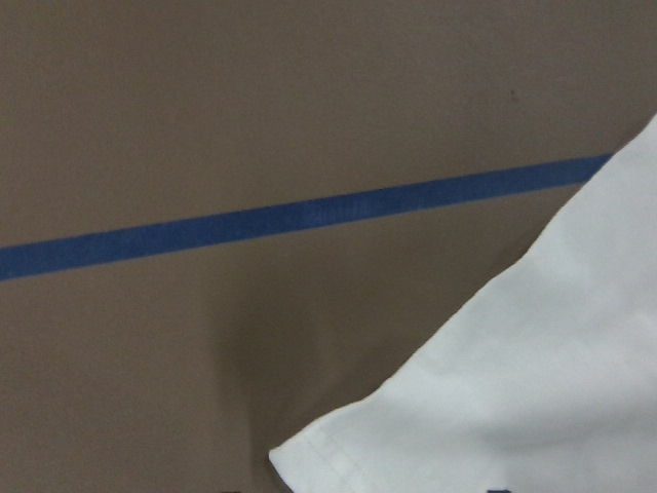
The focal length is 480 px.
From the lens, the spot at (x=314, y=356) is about 6.5 inches away.
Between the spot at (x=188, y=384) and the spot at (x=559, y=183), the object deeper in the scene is the spot at (x=559, y=183).
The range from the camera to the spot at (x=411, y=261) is 6.9 inches.
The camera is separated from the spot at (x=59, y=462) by 5.8 inches.
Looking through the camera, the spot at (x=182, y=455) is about 6.1 inches away.
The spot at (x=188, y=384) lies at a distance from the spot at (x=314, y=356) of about 1.7 inches.
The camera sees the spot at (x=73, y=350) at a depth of 5.9 inches.
